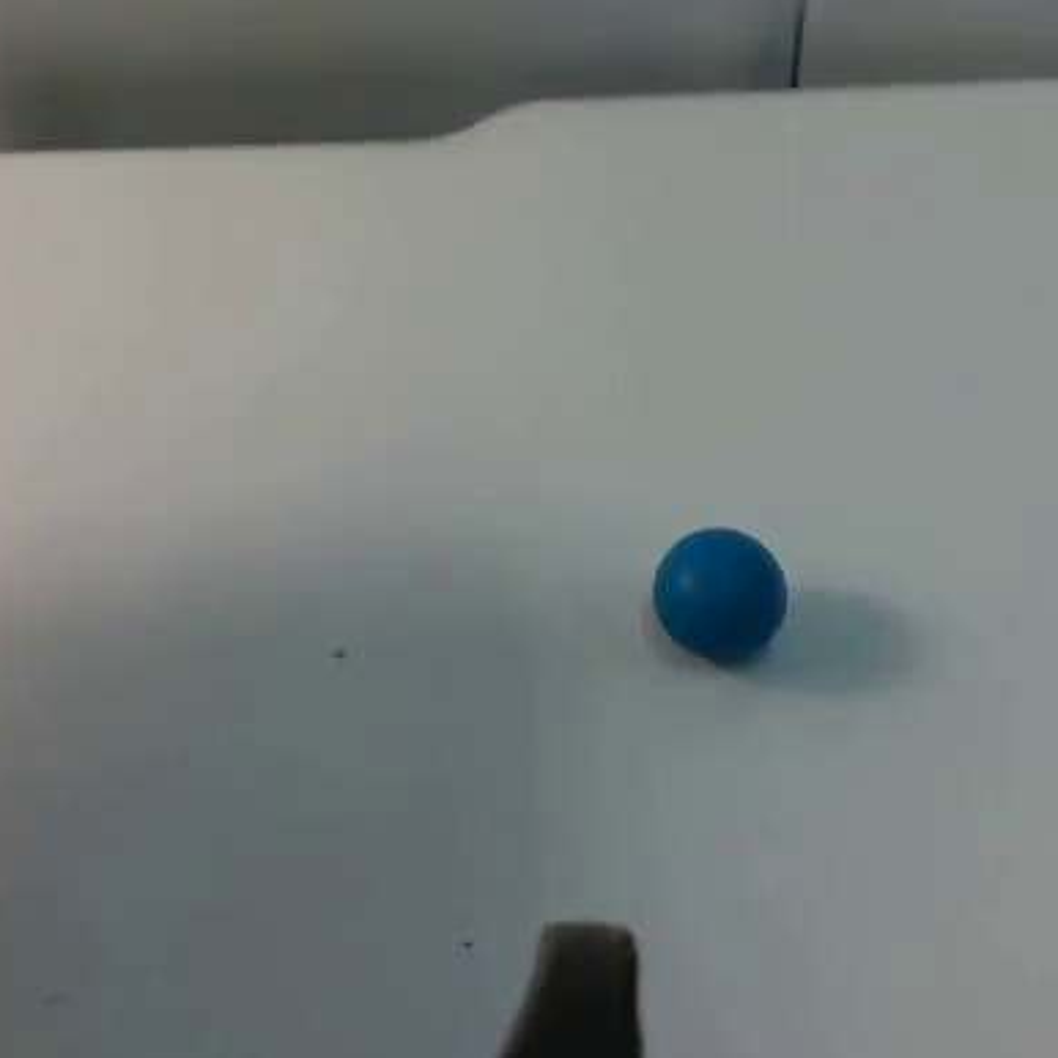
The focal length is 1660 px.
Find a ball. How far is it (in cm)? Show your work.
Location: (722, 593)
Edges: (665, 558), (777, 633)
Size in pixels = sqrt((777 - 665)^2 + (633 - 558)^2) = 135 px
Real size: about 4.3 cm
Distance from the camera = focal length * real size / size in pixels = 1660 * 4.3 / 135 = 52.9 cm
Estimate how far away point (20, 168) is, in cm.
77.5
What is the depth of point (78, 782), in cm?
54.3
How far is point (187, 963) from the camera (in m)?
0.498
